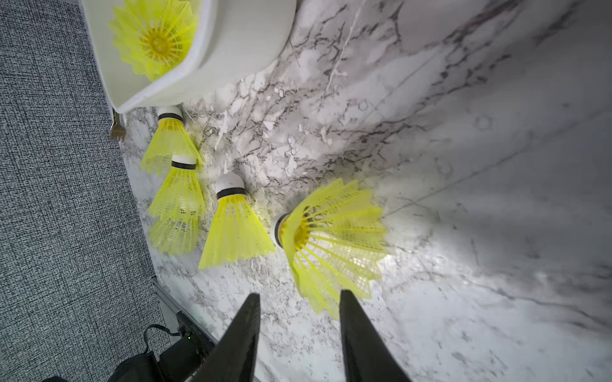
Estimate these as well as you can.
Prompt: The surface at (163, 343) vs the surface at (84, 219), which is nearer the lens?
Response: the surface at (84, 219)

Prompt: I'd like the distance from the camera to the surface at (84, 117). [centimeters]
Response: approx. 55.2 centimeters

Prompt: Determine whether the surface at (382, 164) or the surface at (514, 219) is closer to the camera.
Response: the surface at (514, 219)

